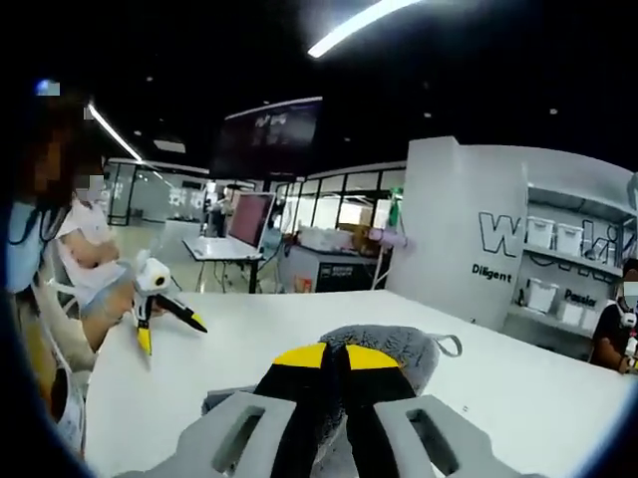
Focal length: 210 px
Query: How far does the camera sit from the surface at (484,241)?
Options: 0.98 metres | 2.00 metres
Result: 2.00 metres
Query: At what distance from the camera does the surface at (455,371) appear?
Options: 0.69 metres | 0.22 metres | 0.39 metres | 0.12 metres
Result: 0.39 metres
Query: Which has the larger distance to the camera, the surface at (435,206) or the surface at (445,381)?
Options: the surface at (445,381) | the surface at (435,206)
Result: the surface at (435,206)
